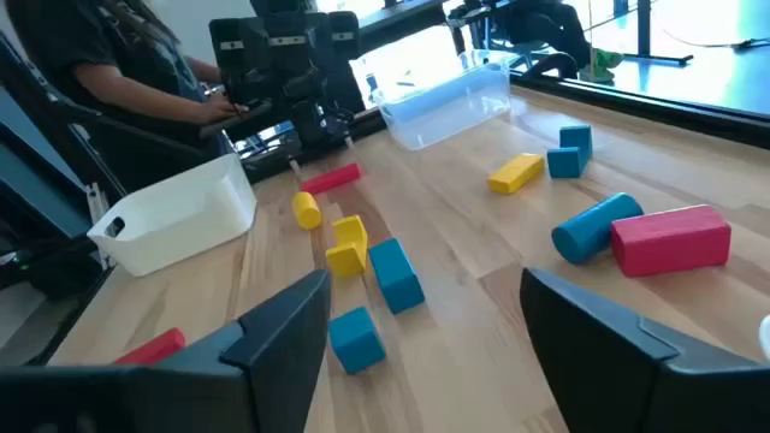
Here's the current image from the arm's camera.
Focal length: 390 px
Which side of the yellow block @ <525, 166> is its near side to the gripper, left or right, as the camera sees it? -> Left.
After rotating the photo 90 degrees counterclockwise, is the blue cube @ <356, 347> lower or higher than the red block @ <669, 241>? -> Lower.
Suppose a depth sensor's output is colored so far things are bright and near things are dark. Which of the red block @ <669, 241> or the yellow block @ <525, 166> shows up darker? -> The red block.
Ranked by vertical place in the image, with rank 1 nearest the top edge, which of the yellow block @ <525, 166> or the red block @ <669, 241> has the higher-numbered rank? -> The red block.
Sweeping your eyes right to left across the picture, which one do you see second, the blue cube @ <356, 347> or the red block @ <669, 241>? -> The blue cube.
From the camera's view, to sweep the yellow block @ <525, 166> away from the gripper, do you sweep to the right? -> Yes.
